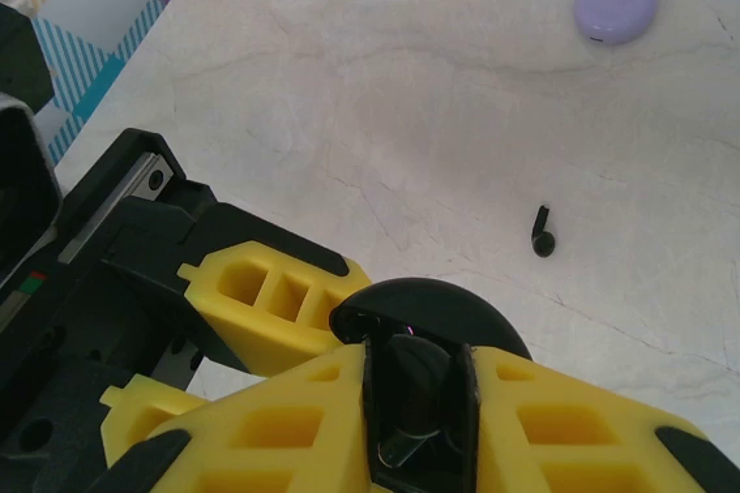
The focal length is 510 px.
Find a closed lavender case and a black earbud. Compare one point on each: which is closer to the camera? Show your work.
Closed lavender case: pixel (614, 4), depth ≈ 32.1 cm
Black earbud: pixel (420, 382), depth ≈ 8.7 cm
Depths: 8.7 < 32.1
Answer: black earbud
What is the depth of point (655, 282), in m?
0.282
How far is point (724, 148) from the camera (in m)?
0.286
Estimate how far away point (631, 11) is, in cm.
31.5
